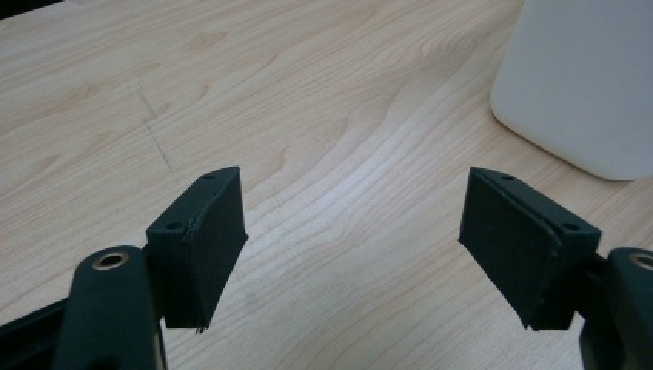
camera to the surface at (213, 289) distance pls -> Depth: 0.082 m.
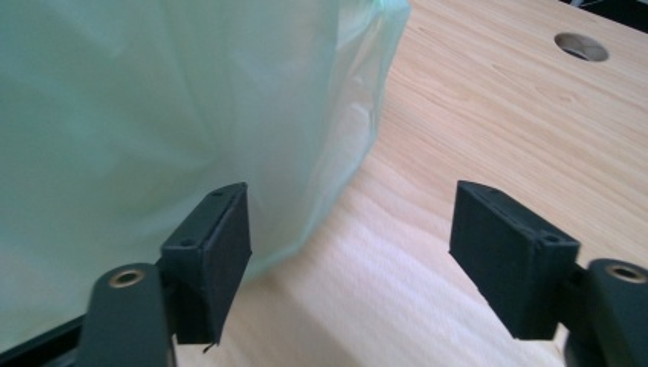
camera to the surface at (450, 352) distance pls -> Depth: 0.145 m.
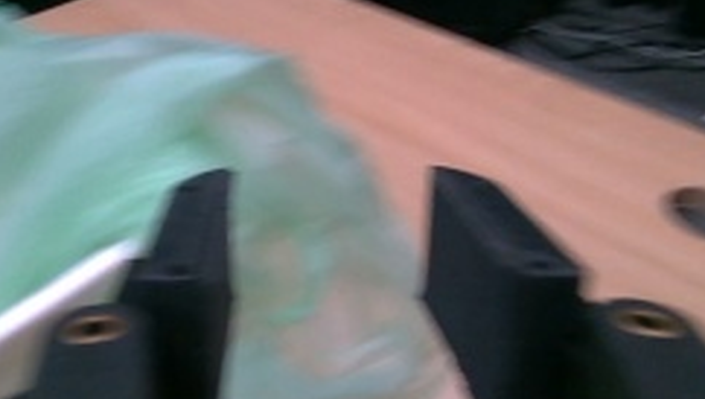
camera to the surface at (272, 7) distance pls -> Depth: 0.581 m.
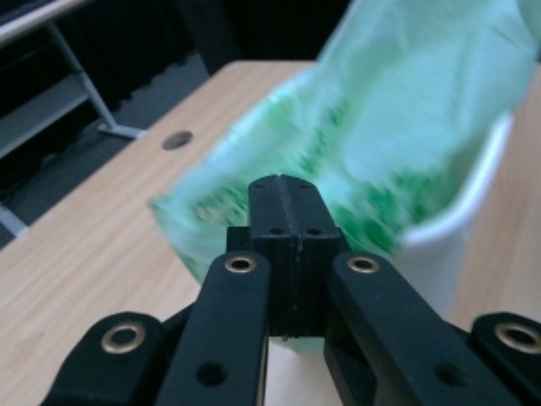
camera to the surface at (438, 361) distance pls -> Depth: 0.053 m.
